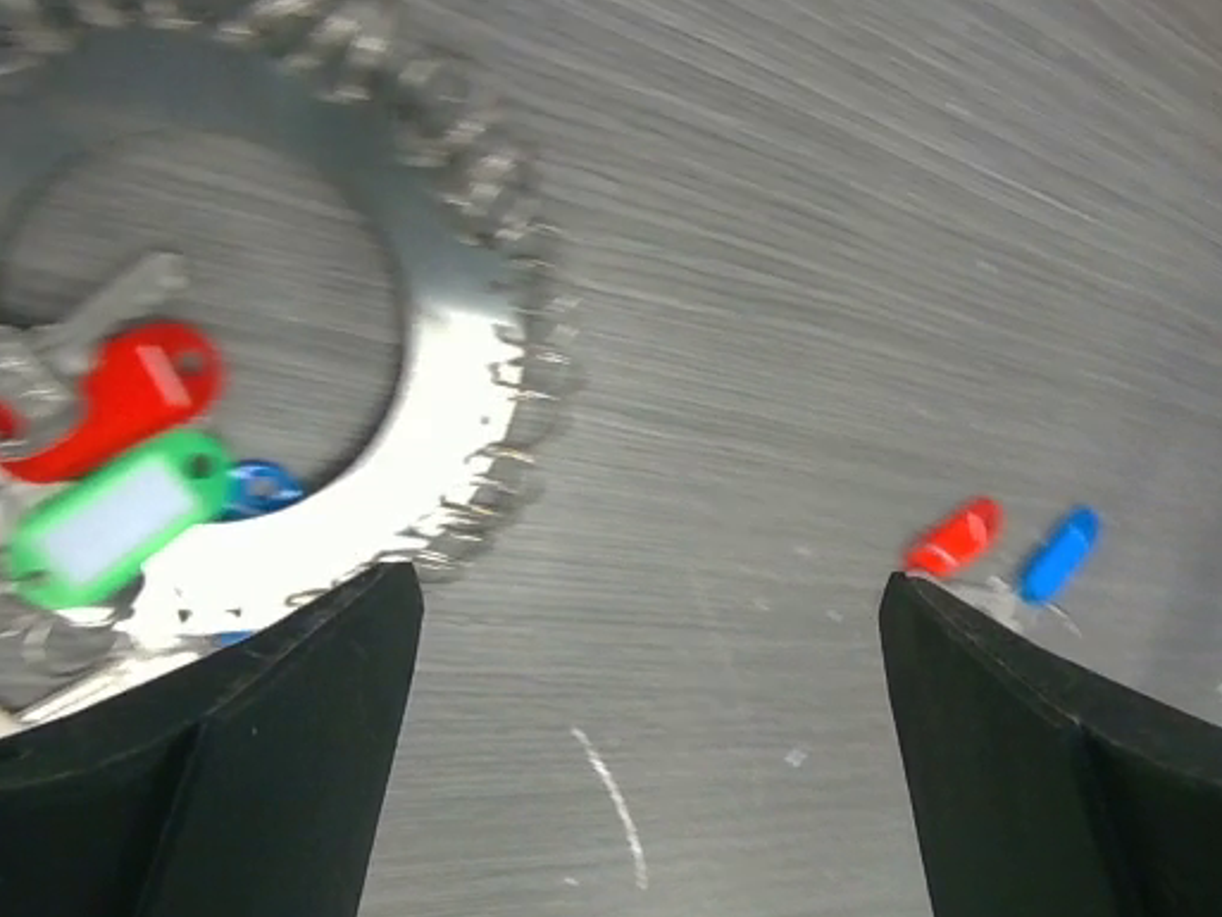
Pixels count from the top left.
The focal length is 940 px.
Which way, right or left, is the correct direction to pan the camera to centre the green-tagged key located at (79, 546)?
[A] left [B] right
A
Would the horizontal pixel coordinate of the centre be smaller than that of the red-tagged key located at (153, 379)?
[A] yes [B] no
B
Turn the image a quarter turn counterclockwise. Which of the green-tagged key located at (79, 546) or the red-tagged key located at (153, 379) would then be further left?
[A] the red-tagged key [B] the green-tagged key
A
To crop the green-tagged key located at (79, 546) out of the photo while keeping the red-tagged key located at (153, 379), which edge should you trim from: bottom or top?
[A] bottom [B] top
A
